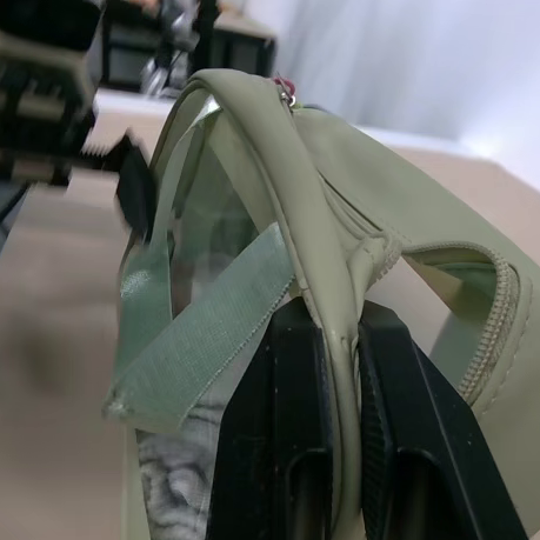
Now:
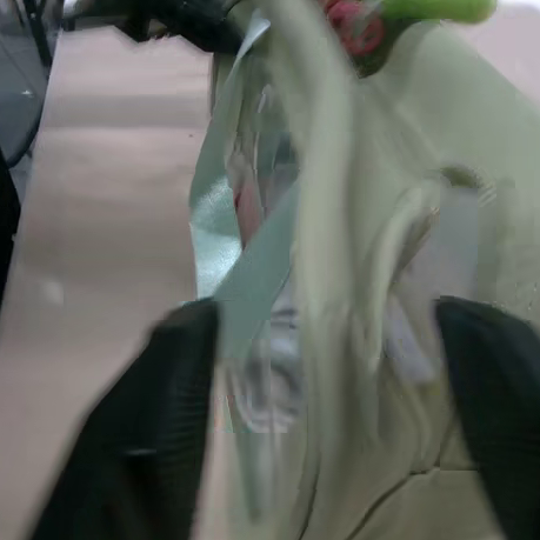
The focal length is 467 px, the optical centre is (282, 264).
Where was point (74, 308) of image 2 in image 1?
[30, 436]
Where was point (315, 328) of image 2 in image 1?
moved
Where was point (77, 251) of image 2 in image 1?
[43, 367]
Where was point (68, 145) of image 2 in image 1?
[51, 249]
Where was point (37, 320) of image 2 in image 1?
out of view
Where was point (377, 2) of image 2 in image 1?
hidden
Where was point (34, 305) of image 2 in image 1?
out of view
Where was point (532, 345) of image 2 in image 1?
on the gripper
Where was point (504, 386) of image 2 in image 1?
on the gripper
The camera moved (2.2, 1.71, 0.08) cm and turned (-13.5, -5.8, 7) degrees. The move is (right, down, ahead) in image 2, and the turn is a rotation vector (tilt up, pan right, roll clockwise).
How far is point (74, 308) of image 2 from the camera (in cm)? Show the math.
Same point in image 1: (30, 436)
Lens distortion: small
Corrected for the turn = (30, 436) rotated by (13.5, 5.8, -7) degrees = (115, 338)
Parallax in x = 115 − 74 = 41 px
Pixels from centre = 115 − 282 = -167 px
Depth = (focal length × move right − pixels from centre × move ahead) ÷ parallax = (467 × 2.2 − (-167) × 0.08) ÷ 41 = (1027.4 − (-13.36)) ÷ 41 = 1040.76 ÷ 41 = 25.4 cm
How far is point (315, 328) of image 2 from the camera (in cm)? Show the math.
Same point in image 1: it moved, so can't triangulate
Depth by eye ≈ 8.9 cm
